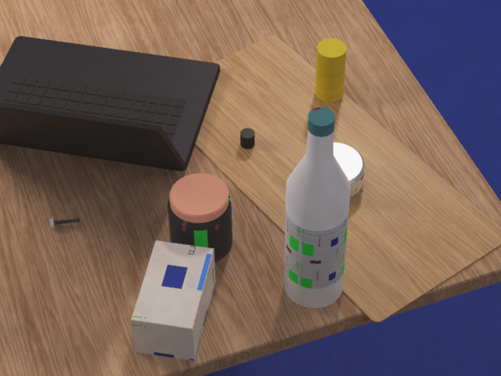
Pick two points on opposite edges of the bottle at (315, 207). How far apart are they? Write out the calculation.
True span: about 7.4 cm
Opposite edges: (286, 207), (348, 208)
Apparent span = sqrt((348 - 286)^2 + (208 - 207)^2) = 62 px
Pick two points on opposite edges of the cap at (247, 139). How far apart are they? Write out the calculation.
True span: about 2.9 cm
Opposite edges: (247, 128), (247, 148)
Apparent span = 148 - 128 = 20 px
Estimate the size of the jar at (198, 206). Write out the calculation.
True span: about 9.4 cm
Opposite edges: (198, 173), (200, 246)
Apparent span = sqrt((200 - 198)^2 + (246 - 173)^2) = 73 px
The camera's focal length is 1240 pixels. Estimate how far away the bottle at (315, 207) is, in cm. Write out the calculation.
Distance = focal length * true span / apparent span = 1240 * 7.4 / 62 = 148.0 cm
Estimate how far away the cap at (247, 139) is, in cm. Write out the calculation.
Distance = focal length * true span / apparent span = 1240 * 2.9 / 20 = 179.8 cm
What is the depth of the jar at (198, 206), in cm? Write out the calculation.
Distance = focal length * true span / apparent span = 1240 * 9.4 / 73 = 159.7 cm
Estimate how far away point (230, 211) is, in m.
1.579
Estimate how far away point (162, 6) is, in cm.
197.7
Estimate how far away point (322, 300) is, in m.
1.556
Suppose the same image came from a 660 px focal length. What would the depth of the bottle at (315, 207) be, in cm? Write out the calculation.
Distance = focal length * true span / apparent span = 660 * 7.4 / 62 = 78.8 cm
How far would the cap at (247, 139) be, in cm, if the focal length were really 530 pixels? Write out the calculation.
Distance = focal length * true span / apparent span = 530 * 2.9 / 20 = 76.8 cm
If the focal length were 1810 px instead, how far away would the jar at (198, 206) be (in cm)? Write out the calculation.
Distance = focal length * true span / apparent span = 1810 * 9.4 / 73 = 233.1 cm
